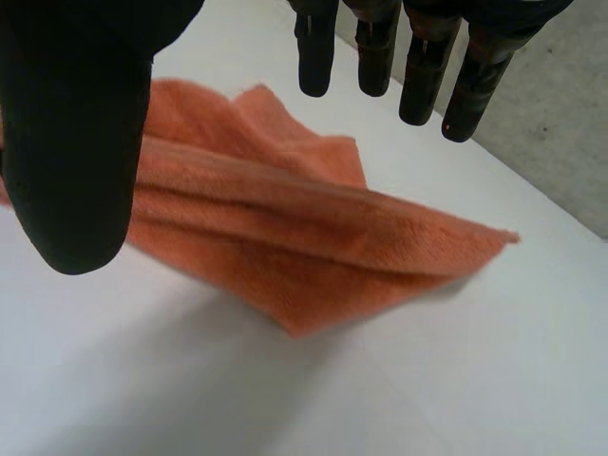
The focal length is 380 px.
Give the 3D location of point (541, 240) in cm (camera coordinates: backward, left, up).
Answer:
(-49.1, -31.8, -2.1)

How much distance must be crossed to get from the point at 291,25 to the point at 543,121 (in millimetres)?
456

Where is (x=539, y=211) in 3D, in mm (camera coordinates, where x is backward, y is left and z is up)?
(-557, -358, 20)

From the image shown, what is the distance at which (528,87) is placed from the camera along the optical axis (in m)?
0.592

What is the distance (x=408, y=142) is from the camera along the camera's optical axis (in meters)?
0.532

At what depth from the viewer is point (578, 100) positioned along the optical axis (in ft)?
1.827

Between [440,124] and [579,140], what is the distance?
20.5 centimetres

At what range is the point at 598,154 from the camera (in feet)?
1.839

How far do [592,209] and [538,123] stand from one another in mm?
159

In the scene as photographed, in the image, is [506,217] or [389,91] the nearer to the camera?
[506,217]

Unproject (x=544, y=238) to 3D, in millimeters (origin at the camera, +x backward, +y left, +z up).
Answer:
(-500, -329, -19)

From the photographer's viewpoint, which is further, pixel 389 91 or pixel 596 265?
pixel 389 91

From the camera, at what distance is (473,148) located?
2.032 ft

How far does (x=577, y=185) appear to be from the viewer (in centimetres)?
58.8

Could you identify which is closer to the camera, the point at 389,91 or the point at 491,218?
the point at 491,218

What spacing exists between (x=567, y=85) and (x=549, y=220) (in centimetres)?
20.8

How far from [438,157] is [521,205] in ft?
0.466

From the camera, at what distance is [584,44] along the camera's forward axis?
53.5 centimetres

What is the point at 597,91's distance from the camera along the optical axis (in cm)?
54.1

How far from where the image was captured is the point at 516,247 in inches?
18.00

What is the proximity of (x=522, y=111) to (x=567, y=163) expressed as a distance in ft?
0.359
